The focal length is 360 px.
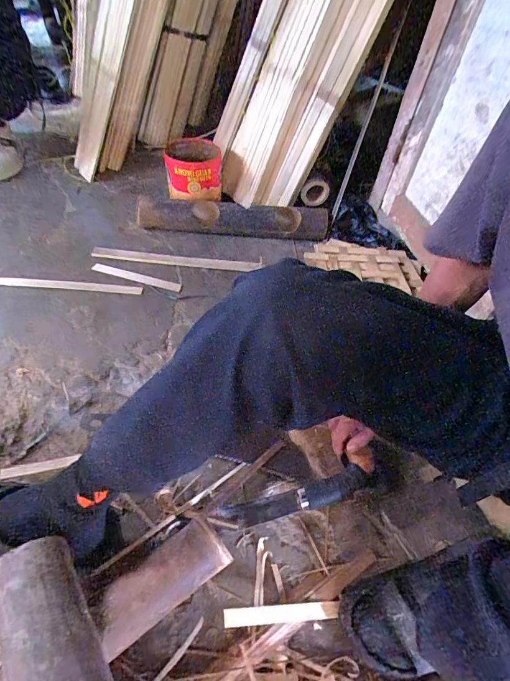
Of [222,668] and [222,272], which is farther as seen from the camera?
[222,272]

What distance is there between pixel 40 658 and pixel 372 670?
0.36m

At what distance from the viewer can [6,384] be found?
2.168 ft

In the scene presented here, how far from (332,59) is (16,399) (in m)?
0.96

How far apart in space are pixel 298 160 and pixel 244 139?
0.18 metres

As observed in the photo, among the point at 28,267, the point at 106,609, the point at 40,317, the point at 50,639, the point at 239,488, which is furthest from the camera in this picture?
the point at 28,267

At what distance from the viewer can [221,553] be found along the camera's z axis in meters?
0.45

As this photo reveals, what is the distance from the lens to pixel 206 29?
104.6cm

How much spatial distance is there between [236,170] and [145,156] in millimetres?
352

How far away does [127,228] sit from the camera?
0.93 m

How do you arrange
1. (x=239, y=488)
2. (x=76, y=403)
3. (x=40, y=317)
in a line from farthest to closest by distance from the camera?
(x=40, y=317)
(x=76, y=403)
(x=239, y=488)

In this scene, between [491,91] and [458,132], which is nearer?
[491,91]

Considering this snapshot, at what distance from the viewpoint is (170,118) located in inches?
42.83

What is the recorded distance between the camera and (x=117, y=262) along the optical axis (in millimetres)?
882

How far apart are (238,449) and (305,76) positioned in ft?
2.78

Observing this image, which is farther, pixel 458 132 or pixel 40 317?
pixel 40 317

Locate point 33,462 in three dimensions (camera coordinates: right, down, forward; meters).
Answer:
(-0.348, 0.192, 0.569)

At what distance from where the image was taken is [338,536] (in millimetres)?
528

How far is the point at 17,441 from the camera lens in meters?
0.61

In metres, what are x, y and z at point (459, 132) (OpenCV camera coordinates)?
(0.380, -0.385, 0.673)

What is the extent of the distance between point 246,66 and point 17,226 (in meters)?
0.72

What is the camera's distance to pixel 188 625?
1.483ft

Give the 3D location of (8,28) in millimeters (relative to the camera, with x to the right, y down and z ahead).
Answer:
(-689, -870, 1013)
